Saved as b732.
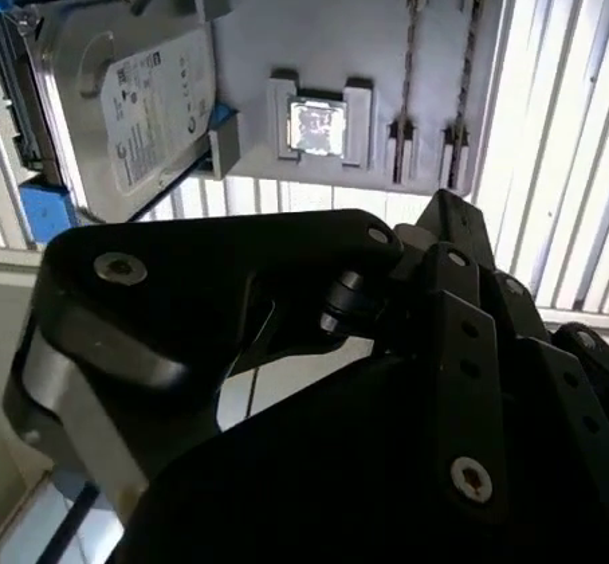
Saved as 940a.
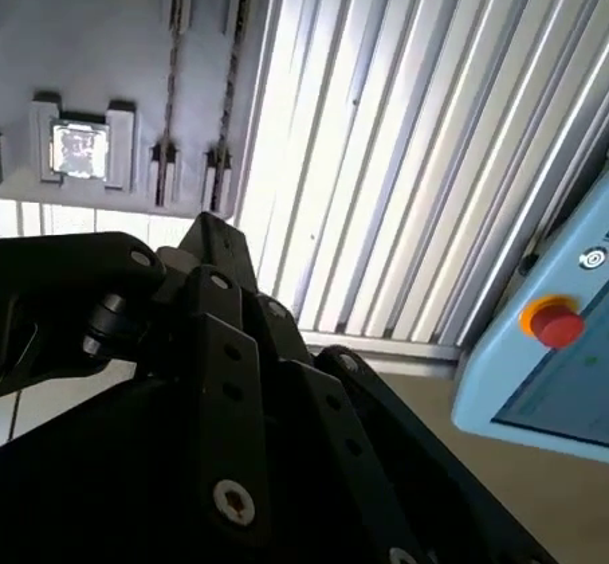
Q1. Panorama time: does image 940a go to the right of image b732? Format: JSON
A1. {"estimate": "yes"}

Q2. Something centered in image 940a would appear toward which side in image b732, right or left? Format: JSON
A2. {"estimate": "right"}

